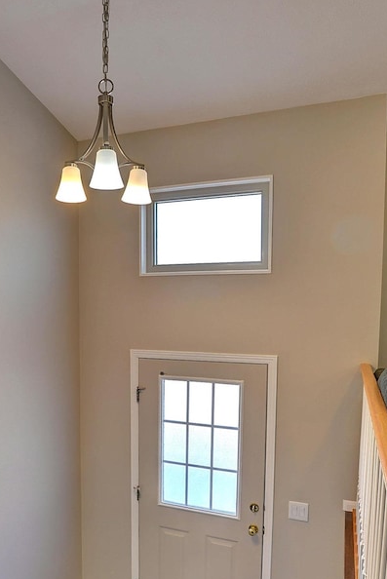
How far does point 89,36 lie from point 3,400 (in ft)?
6.64

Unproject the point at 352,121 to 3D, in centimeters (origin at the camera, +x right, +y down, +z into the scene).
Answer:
(89, -94, 275)

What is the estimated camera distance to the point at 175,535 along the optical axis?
2.97 meters

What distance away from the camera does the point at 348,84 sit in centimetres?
265

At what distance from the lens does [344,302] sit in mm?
2718

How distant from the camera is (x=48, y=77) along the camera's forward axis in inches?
106

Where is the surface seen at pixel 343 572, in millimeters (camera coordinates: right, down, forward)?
(826, 1567, 2338)

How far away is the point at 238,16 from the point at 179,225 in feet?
4.10

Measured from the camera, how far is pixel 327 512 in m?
2.69

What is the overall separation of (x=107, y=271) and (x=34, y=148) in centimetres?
93

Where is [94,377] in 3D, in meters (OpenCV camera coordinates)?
(-0.76, 0.68, 3.22)

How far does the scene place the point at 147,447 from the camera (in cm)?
305

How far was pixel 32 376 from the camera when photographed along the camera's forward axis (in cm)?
271

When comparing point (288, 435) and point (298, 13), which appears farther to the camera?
point (288, 435)

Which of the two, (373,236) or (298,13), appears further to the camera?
(373,236)

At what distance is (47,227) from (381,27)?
2.11m

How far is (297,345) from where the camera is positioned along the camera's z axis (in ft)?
9.16

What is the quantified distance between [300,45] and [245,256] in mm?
1155

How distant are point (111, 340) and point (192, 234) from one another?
0.96m

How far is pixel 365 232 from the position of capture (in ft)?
8.87
